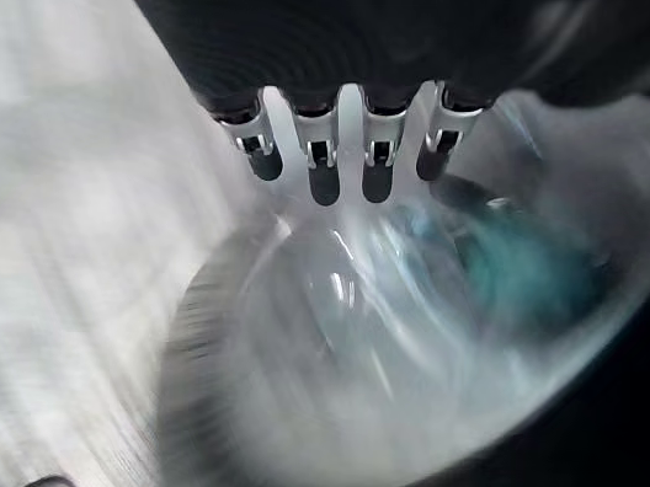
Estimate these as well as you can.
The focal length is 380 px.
Give me the range from the camera to point column 403, row 98. Answer in millimetres. Tell me briefly. Answer: Close to 103 millimeters.
Estimate how far from the lens point column 383, row 140 is. Answer in millimetres. Tell me briefly. Answer: Around 149 millimeters.
Can you tell how far point column 517, row 235 is from the camera? Answer in millimetres. Tell me briefly. Answer: Around 265 millimeters.
